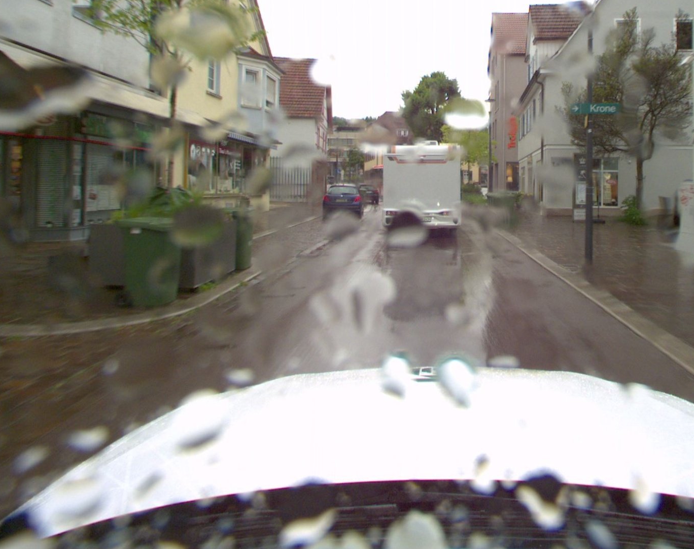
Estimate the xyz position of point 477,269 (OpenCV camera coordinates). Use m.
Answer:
(2.29, -0.07, 8.47)

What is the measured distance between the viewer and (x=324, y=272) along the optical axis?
877 centimetres

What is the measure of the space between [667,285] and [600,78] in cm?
1153

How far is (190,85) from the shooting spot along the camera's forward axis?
15.6 m

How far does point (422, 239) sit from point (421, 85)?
2738 centimetres

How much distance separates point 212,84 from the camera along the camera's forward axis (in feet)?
57.5

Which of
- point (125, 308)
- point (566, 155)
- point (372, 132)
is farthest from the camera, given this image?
point (372, 132)

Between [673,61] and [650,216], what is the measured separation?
576 cm

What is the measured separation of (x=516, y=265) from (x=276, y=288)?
429 cm

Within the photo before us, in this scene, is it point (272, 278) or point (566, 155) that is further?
point (566, 155)

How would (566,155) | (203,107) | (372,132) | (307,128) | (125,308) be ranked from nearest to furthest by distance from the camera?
(125,308), (203,107), (566,155), (307,128), (372,132)

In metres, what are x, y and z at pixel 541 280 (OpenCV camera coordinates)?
(3.00, 0.11, 7.34)

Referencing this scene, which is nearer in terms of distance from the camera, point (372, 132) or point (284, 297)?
point (284, 297)

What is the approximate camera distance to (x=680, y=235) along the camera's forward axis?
8828mm

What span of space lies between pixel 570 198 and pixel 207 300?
17.6 m

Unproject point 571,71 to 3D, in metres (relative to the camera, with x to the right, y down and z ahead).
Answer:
(9.68, -8.47, 18.88)

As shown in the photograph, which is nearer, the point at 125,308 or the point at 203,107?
the point at 125,308

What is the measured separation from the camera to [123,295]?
21.5 ft

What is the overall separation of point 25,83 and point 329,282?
6.96 m

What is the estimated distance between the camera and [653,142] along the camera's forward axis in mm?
15613

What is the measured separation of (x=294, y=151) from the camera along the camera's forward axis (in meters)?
33.6

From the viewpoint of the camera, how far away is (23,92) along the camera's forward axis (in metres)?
10.1

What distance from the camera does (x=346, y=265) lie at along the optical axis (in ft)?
30.2
